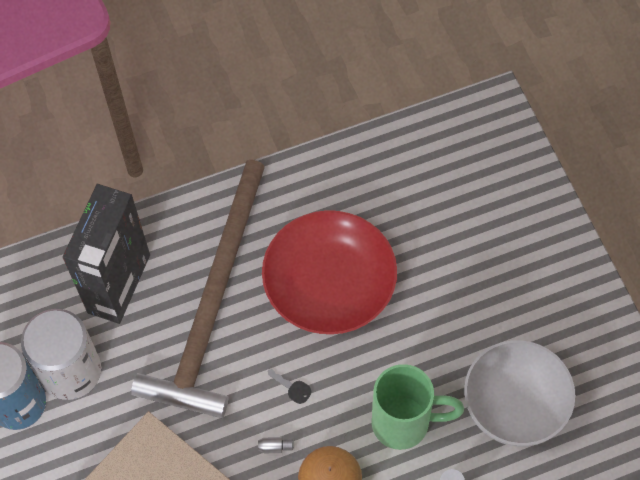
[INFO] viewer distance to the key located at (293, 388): 1.6 m.
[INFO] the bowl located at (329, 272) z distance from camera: 1.7 m.
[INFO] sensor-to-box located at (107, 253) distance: 1.5 m.
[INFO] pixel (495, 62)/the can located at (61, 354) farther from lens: Pixel (495, 62).
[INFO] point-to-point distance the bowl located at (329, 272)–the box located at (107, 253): 0.3 m.
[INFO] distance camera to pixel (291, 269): 1.7 m.
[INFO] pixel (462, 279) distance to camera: 1.7 m.
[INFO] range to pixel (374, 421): 1.6 m.
